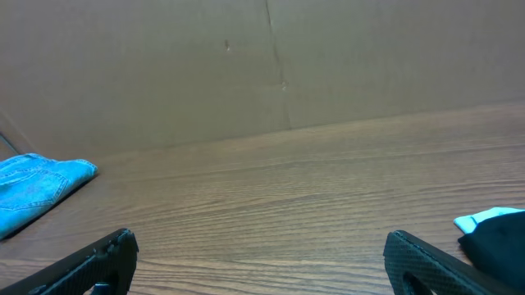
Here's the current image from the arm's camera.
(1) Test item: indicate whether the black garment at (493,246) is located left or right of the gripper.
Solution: Right.
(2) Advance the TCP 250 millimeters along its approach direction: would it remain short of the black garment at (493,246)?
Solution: No.
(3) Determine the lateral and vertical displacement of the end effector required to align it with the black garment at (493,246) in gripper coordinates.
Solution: Right: 209 millimeters; down: 109 millimeters.
